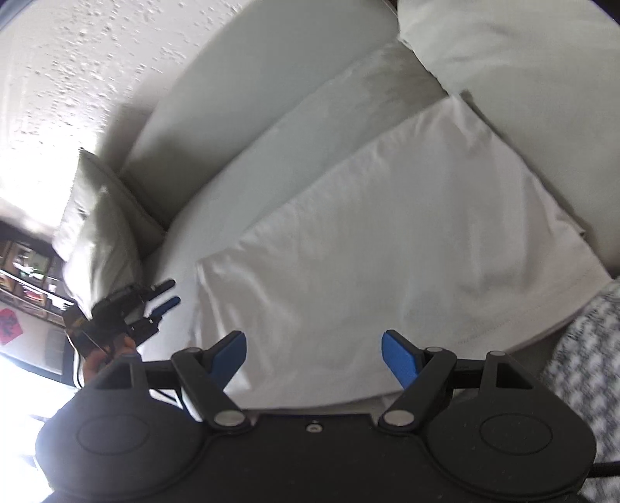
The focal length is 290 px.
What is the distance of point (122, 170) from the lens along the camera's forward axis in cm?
73.2

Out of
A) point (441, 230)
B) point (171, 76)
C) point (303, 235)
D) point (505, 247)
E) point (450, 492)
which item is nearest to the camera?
point (450, 492)

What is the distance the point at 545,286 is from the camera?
0.455 feet

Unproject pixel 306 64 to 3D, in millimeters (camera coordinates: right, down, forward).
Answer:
(-25, -403, 463)

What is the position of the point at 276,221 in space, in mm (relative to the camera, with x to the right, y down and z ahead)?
(-58, -64, 384)

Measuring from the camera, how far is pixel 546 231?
0.148m

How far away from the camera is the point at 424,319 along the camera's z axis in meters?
0.191

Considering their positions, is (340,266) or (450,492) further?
(340,266)

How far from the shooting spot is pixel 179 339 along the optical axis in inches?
18.46

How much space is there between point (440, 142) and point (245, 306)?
0.291 m

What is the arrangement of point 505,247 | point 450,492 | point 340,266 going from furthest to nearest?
1. point 340,266
2. point 505,247
3. point 450,492

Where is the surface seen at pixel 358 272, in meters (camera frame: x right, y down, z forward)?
(0.035, 0.003, 0.254)

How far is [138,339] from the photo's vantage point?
325 millimetres

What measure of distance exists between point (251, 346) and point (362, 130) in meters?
0.300

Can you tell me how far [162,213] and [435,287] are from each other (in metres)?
0.858

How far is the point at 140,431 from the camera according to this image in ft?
0.147

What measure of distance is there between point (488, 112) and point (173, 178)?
762 mm

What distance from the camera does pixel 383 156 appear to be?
0.961 feet

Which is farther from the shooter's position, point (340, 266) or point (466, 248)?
point (340, 266)

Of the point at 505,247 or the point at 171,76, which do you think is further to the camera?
the point at 171,76

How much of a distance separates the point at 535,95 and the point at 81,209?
121.8 cm

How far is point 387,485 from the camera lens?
0.126 feet

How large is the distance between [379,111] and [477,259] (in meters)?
0.258
